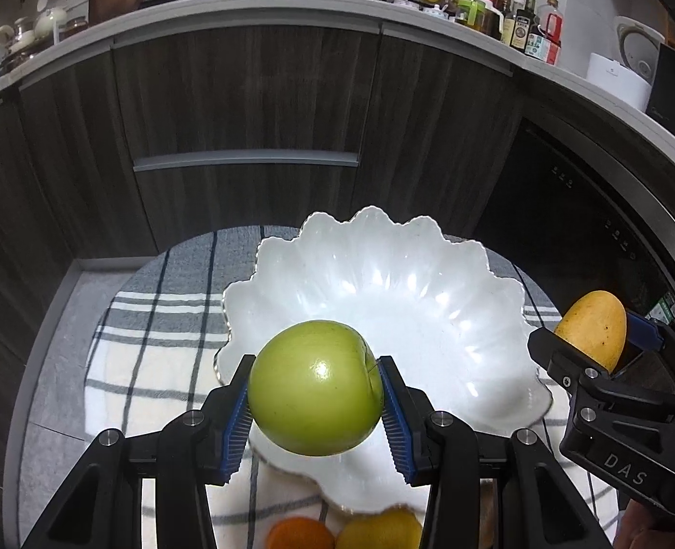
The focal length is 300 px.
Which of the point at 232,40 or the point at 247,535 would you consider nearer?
the point at 247,535

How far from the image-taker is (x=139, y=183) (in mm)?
640

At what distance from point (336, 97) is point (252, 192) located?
32.2 centimetres

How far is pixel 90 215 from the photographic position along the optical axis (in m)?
0.663

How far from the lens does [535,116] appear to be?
20.85 inches

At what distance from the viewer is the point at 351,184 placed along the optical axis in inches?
29.72

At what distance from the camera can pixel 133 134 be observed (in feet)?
1.773

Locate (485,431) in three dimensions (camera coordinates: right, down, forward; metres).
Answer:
(0.130, 0.132, 0.207)

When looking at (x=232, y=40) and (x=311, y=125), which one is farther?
(x=311, y=125)

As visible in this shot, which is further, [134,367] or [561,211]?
[561,211]

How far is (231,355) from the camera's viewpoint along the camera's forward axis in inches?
7.57

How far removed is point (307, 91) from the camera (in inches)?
22.05

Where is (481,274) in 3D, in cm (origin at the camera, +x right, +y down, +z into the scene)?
(15.4, -0.1, 29.1)

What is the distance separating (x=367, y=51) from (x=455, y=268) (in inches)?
20.07

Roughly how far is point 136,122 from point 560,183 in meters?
0.980

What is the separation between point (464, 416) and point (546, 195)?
584mm

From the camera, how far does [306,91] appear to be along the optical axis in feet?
1.842

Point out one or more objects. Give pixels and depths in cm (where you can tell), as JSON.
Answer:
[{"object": "lemon", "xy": [378, 543]}, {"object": "mango", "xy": [591, 326]}, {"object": "green apple", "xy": [316, 389], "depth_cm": 7.7}]
